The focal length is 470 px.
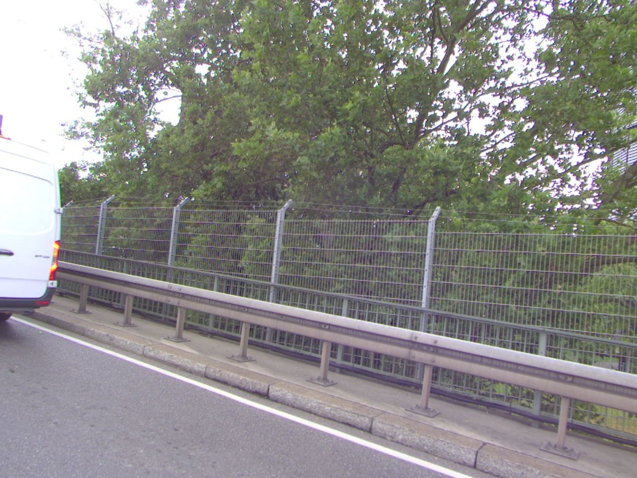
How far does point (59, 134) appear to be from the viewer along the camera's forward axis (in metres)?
21.4

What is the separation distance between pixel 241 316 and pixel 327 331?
4.53ft

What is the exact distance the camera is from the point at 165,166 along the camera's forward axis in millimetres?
12798

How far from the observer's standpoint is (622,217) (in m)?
6.86

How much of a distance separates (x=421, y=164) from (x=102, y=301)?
662 cm

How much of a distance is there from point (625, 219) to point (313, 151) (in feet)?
16.1

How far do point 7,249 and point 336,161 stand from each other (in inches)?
189

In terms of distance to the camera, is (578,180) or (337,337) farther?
(578,180)

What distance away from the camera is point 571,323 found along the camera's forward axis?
584 centimetres

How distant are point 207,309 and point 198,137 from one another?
707cm

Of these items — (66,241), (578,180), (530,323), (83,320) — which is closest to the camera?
(530,323)

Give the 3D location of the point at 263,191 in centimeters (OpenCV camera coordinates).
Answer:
(-213, -183, 1909)

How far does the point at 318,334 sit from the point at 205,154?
26.8ft

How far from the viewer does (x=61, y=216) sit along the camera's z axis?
6.76m

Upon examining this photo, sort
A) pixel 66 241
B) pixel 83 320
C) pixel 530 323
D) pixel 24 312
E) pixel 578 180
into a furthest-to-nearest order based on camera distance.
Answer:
1. pixel 578 180
2. pixel 83 320
3. pixel 66 241
4. pixel 24 312
5. pixel 530 323

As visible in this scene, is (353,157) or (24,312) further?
(353,157)

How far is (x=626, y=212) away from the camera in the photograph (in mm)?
6835

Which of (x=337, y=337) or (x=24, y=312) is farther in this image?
(x=24, y=312)

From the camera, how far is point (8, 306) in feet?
20.3

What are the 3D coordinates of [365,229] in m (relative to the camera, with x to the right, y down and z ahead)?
(0.97, -0.18, 9.45)

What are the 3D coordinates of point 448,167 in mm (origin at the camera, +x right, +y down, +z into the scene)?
(2010, -1061, 7168)

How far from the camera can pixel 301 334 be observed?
5631 millimetres

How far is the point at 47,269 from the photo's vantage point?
6.57 metres
